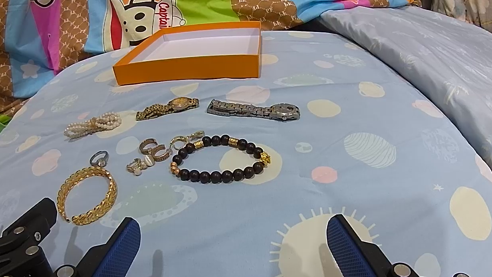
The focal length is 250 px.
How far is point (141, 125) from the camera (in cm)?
24.9
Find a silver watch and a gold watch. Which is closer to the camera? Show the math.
Silver watch: at (282, 112), depth ~ 23.5 cm
Gold watch: at (180, 103), depth ~ 26.0 cm
Depths: 23.5 < 26.0
Closer to the camera: silver watch
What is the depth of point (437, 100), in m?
0.238
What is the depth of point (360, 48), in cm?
39.4
